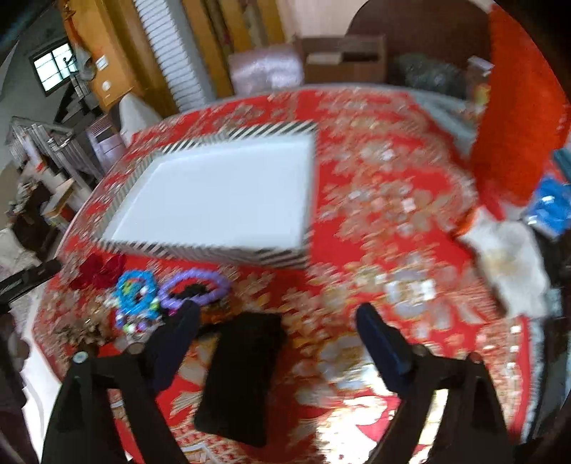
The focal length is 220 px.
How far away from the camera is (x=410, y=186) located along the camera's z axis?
233 mm

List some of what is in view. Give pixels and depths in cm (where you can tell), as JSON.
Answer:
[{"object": "tray", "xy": [200, 250], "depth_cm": 19.9}, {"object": "white glove", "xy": [506, 257]}, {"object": "red bow", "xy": [97, 271], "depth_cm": 24.9}, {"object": "orange ribbed container", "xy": [514, 118]}, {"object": "blue beads", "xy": [137, 296], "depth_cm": 20.8}, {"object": "black rectangular cushion", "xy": [242, 374], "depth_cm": 13.6}]

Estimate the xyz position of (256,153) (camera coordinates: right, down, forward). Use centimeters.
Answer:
(-3.1, -14.4, 32.6)

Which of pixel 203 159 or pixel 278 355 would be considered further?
pixel 203 159

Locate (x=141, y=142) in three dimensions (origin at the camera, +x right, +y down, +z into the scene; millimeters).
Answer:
(-434, -331, 555)

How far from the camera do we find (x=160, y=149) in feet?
1.21

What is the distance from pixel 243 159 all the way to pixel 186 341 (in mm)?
297

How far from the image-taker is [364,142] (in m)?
0.30

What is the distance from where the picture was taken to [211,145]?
13.85 inches

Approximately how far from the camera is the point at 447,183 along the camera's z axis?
0.22 metres

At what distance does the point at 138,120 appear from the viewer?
0.79m

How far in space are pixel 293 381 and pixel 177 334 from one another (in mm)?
113

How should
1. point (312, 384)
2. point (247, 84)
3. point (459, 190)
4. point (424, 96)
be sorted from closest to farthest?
1. point (312, 384)
2. point (459, 190)
3. point (424, 96)
4. point (247, 84)

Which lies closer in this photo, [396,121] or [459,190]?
[459,190]

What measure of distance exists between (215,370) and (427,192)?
29.8 centimetres

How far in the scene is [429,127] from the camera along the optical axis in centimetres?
30.3

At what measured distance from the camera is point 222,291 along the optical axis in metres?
0.19

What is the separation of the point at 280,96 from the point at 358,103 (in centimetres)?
20.7
